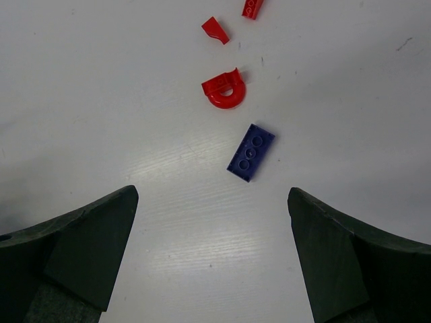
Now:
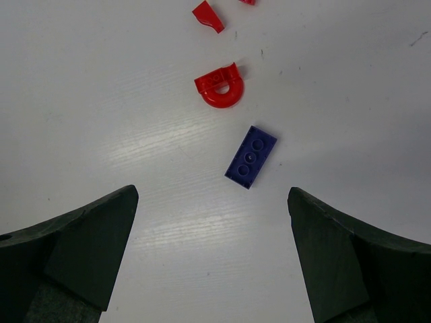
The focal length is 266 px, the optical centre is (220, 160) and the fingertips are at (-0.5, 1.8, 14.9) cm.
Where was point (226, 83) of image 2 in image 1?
[230, 87]
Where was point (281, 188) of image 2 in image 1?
[279, 182]
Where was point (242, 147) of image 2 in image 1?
[243, 144]
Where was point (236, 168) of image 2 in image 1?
[237, 163]
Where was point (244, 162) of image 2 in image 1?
[245, 157]
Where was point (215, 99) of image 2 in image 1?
[219, 100]
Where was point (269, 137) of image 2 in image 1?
[268, 134]
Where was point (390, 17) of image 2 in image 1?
[376, 26]
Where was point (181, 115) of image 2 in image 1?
[189, 116]
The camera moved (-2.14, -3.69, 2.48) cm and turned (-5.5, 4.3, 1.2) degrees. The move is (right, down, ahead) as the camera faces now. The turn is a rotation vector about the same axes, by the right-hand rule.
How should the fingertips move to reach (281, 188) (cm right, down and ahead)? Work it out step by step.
Same point in image 1: (279, 182)
Lens distortion: small
With the camera's turn undone = (279, 182) rotated by (5.5, -4.3, -1.2) degrees = (258, 155)
Disparity in y = 155 − 188 = -33 px
Pixels from centre = 155 − 160 = -5 px
Depth = (focal length × move down − pixels from centre × move ahead) / disparity = (266 × (-3.69) − (-5) × 2.48) / (-33) = (-981.54 − (-12.4)) / (-33) = -969.14 / (-33) = 29.4 cm
Right of the camera = (x − centre x) × depth / focal length = (281 − 220) × 29.4 / 266 = 6.7 cm
Down from the camera = (y − centre y) × depth / focal length = (188 − 160) × 29.4 / 266 = 3.1 cm
From the fingertips = (right, down, depth) − fingertips = (6.7, 3.1, 29.4) − (-0.5, 1.8, 14.9) = (7.2, 1.3, 14.5) cm
Between the fingers? no
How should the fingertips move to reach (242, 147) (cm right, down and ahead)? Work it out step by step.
Same point in image 1: (243, 144)
Lens distortion: small
With the camera's turn undone = (243, 144) rotated by (5.5, -4.3, -1.2) degrees = (222, 118)
Disparity in y = 118 − 147 = -29 px
Pixels from centre = 118 − 160 = -42 px
Depth = (focal length × move down − pixels from centre × move ahead) / disparity = (266 × (-3.69) − (-42) × 2.48) / (-29) = (-981.54 − (-104.16)) / (-29) = -877.38 / (-29) = 30.3 cm
Right of the camera = (x − centre x) × depth / focal length = (242 − 220) × 30.3 / 266 = 2.5 cm
Down from the camera = (y − centre y) × depth / focal length = (147 − 160) × 30.3 / 266 = -1.5 cm
From the fingertips = (right, down, depth) − fingertips = (2.5, -1.5, 30.3) − (-0.5, 1.8, 14.9) = (3.0, -3.3, 15.4) cm
Between the fingers? no
